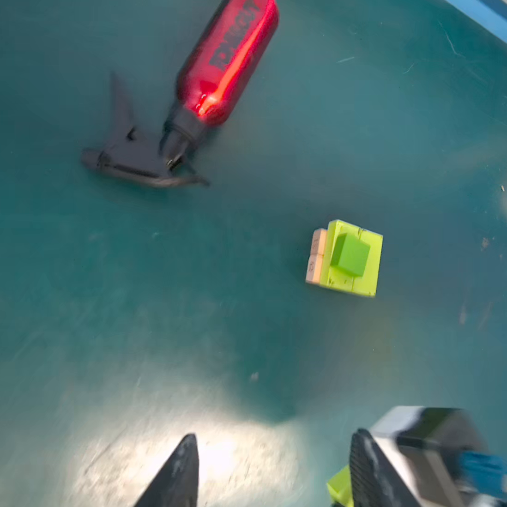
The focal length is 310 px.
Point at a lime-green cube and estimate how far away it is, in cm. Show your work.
Location: (350, 251)
Edge pixels: (345, 272), (356, 235)
Size in the image = sqrt((356 - 345)^2 + (272 - 235)^2) = 39 px
Real size ≈ 3.5 cm
Distance from the camera = focal length * real size / size in the image = 310 * 3.5 / 39 = 27.8 cm
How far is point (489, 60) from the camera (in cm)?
45.6
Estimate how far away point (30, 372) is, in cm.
22.1
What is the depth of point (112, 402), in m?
0.24
